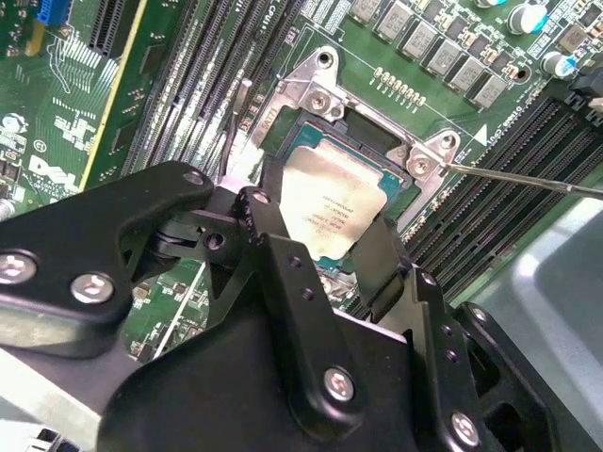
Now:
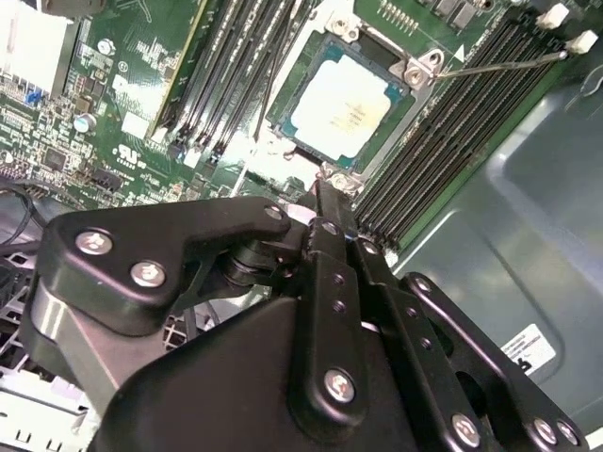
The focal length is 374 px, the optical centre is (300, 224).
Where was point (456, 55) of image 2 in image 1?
[476, 137]
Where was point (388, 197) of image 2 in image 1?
hidden
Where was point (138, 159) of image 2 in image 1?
hidden
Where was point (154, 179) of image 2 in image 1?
hidden
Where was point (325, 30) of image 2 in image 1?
[299, 107]
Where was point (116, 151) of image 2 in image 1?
hidden
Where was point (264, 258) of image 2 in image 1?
moved
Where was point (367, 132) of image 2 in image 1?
[357, 230]
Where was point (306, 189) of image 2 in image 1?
hidden
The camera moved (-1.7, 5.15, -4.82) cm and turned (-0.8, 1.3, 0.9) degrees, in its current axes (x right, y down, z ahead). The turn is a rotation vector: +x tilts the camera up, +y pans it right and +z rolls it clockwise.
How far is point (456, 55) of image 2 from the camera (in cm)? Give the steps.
Match in image 1: (476, 137)
Lens distortion: small
Without the rotation = (476, 137) rotated by (0.8, -1.3, -0.9) degrees = (465, 130)
Shift in y = 130 − 55 = 75 px
Pixels from centre = 130 − 224 = -94 px
Depth = (focal length × move down − pixels from centre × move ahead) ÷ shift = (374 × 5.15 − (-94) × (-4.82)) ÷ 75 = (1926.1 − 453.08) ÷ 75 = 1473.02 ÷ 75 = 19.6 cm
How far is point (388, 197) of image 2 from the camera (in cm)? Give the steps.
Match in image 1: hidden, so can't triangulate
Depth by eye ≈ 23.2 cm
